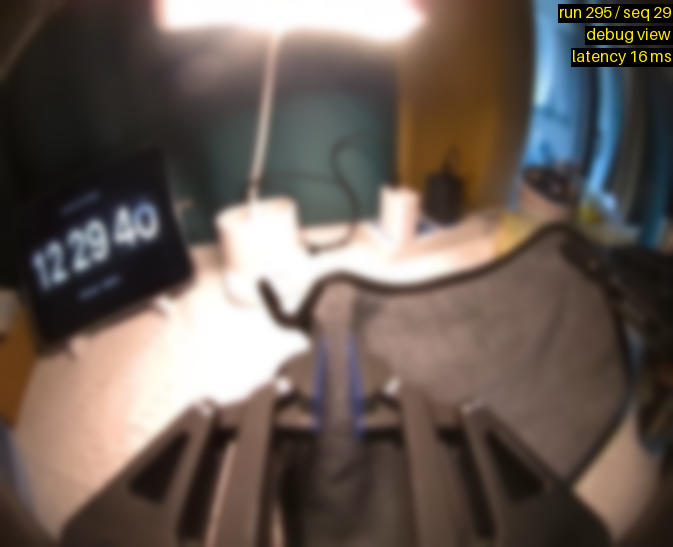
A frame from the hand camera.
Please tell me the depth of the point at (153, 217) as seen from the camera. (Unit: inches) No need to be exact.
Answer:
9 inches
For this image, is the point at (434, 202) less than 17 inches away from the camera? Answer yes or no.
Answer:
yes
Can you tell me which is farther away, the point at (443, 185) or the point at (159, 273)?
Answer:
the point at (443, 185)
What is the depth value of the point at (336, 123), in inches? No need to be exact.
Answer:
11 inches
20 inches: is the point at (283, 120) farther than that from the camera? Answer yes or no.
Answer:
no
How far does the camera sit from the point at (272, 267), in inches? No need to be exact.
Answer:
11 inches
